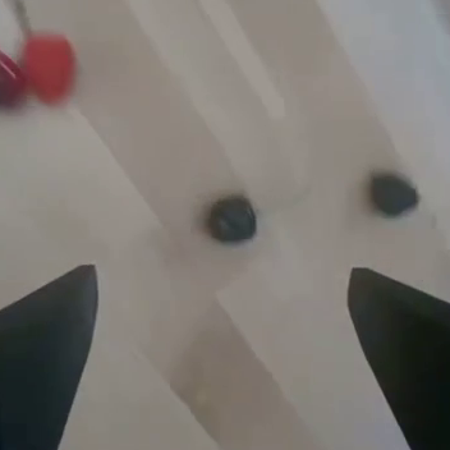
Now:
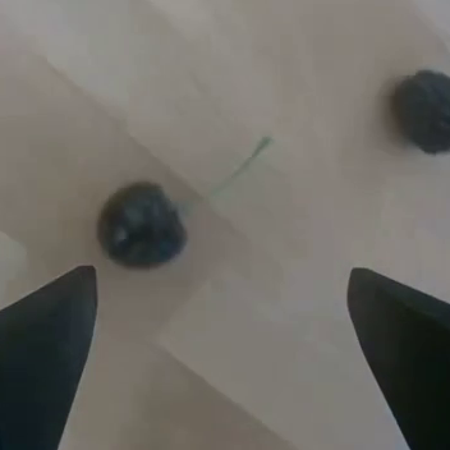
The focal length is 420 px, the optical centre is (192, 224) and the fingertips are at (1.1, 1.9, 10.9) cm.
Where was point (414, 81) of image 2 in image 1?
[384, 179]
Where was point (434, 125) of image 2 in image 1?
[391, 203]
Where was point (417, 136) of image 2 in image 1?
[382, 206]
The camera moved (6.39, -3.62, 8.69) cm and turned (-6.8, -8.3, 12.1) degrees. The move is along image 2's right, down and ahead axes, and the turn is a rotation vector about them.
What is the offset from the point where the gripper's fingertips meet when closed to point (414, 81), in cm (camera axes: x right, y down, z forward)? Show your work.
In image 1: (384, 179)
Lens distortion: small
Without the rotation = (384, 179) rotated by (6.8, 8.3, -12.1) degrees = (448, 71)
Disparity in x = 448 - 414 = 34 px
Pixels from centre = 448 - 192 = 256 px
Depth = (focal length × move right - pixels from centre × move ahead) / disparity = (420 × 6.39 - 256 × 8.69) / 34 = (2683.8 - 2224.64) / 34 = 459.16 / 34 = 13.5 cm
Right of the camera = (x - centre x) × depth / focal length = (414 - 192) × 13.5 / 420 = 7.1 cm
Down from the camera = (y - centre y) × depth / focal length = (81 - 224) × 13.5 / 420 = -4.6 cm
From the fingertips = (right, down, depth) - fingertips = (7.1, -4.6, 13.5) - (1.1, 1.9, 10.9) = (6.0, -6.5, 2.6) cm
Between the fingers? no
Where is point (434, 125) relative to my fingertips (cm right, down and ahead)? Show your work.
In image 1: (391, 203)
Lens distortion: small
Without the rotation = (391, 203) rotated by (6.8, 8.3, -12.1) degrees = (461, 96)
Disparity in y = 96 - 125 = -29 px
Pixels from centre = 96 - 224 = -128 px
Depth = (focal length × move down - pixels from centre × move ahead) / disparity = (420 × (-3.62) - (-128) × 8.69) / (-29) = (-1520.4 - (-1112.32)) / (-29) = -408.08 / (-29) = 14.1 cm
Right of the camera = (x - centre x) × depth / focal length = (434 - 192) × 14.1 / 420 = 8.1 cm
Down from the camera = (y - centre y) × depth / focal length = (125 - 224) × 14.1 / 420 = -3.3 cm
From the fingertips = (right, down, depth) - fingertips = (8.1, -3.3, 14.1) - (1.1, 1.9, 10.9) = (7.0, -5.2, 3.2) cm
Between the fingers? no
